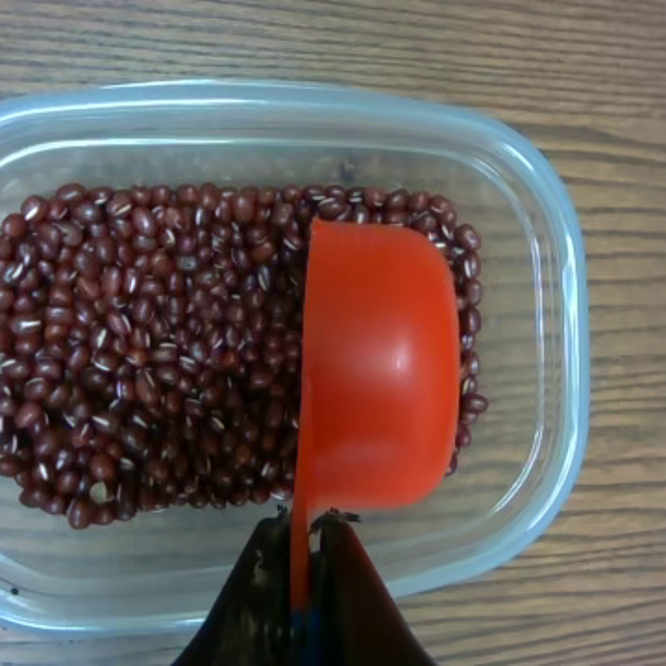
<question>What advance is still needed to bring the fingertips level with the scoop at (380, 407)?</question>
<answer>I'd say 2.4 centimetres.</answer>
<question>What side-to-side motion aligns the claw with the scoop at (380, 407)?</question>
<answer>Around 1.1 centimetres to the right.</answer>
